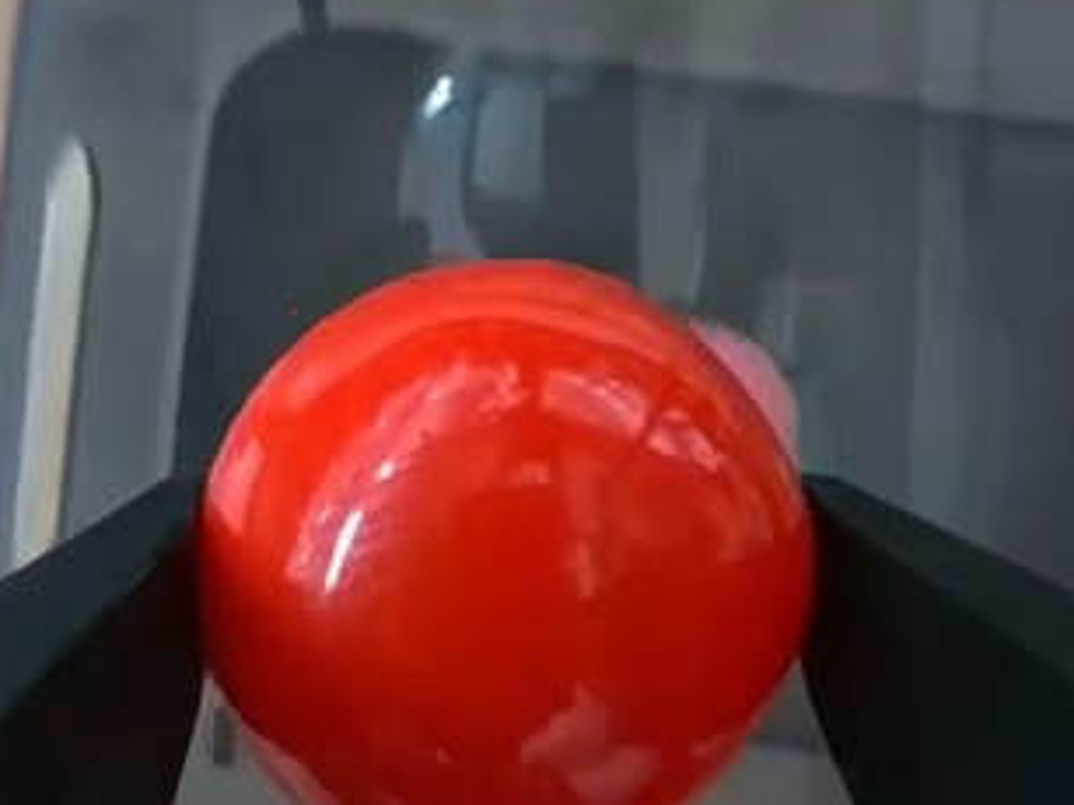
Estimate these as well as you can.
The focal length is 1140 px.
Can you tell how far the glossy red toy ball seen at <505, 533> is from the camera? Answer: 87 mm
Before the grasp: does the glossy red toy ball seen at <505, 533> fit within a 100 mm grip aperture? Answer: Yes
